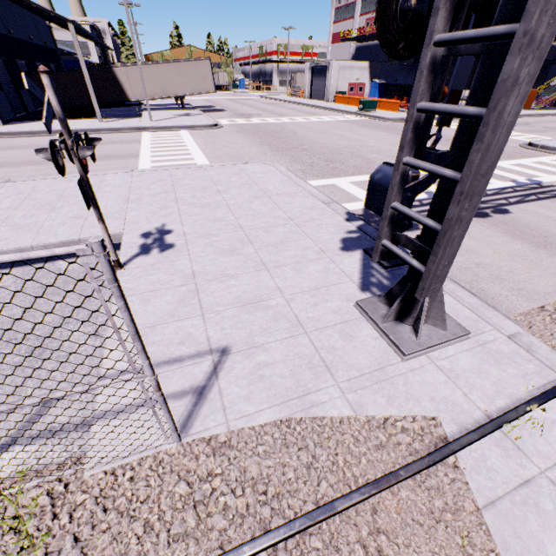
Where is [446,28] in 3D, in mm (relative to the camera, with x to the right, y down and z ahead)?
(1393, -2058, 2291)

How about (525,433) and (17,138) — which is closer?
(525,433)

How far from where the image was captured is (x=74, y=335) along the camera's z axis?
399cm

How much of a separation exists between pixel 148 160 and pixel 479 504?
1441cm

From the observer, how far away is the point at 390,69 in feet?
129

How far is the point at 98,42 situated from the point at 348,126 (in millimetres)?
24264

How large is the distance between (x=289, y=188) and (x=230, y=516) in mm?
7990

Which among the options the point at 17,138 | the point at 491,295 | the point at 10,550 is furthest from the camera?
the point at 17,138

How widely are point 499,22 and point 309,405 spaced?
363cm

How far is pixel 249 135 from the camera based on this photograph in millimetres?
17953

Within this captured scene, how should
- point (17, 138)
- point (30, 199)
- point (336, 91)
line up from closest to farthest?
1. point (30, 199)
2. point (17, 138)
3. point (336, 91)

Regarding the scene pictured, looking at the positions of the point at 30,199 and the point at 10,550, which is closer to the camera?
the point at 10,550

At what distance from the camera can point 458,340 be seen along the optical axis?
3.64m

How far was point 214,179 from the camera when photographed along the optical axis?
9.32 metres

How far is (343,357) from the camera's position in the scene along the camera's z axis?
3424 millimetres

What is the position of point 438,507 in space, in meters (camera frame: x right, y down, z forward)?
(1.27, 1.83, 2.21)

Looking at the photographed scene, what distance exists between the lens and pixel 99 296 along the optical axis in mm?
1542

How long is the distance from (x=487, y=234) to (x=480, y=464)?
6.09 meters

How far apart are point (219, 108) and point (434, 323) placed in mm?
38035

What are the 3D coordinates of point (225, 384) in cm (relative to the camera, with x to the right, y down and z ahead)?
(-59, 119, 310)

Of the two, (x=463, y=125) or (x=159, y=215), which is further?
(x=159, y=215)

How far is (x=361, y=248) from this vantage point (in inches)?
223

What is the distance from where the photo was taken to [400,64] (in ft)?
120
